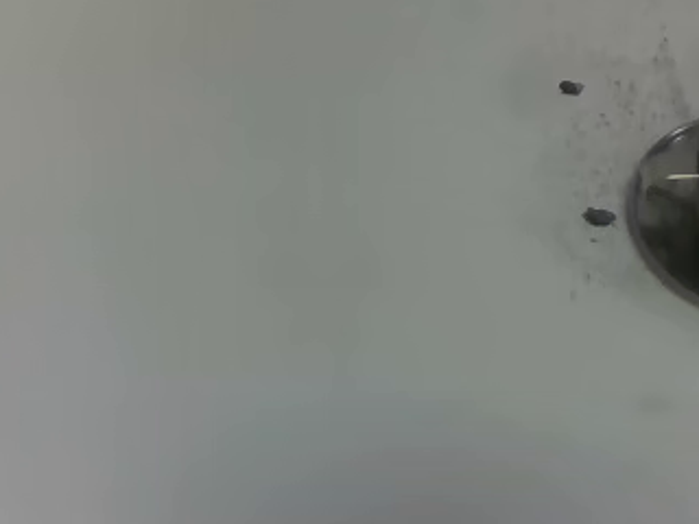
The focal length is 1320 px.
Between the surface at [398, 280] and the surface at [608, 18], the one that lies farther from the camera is the surface at [608, 18].
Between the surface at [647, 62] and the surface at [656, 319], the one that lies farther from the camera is the surface at [647, 62].
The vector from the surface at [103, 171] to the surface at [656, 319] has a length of 7.7 in.
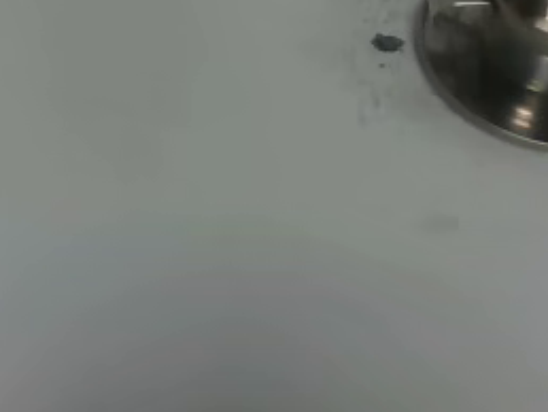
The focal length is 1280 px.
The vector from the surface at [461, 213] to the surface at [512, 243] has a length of 0.7 in.
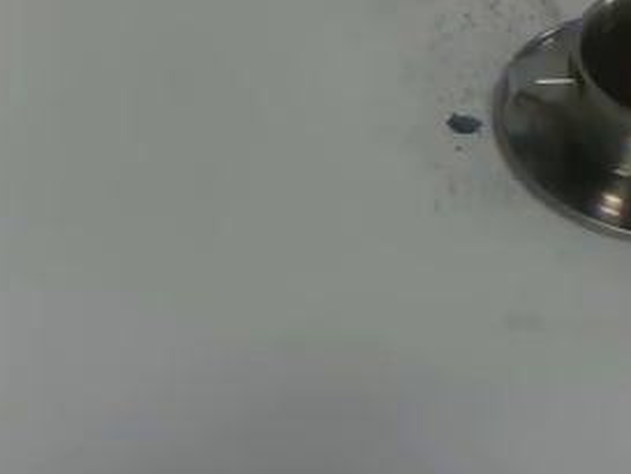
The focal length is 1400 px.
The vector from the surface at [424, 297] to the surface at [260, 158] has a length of 2.8 in.
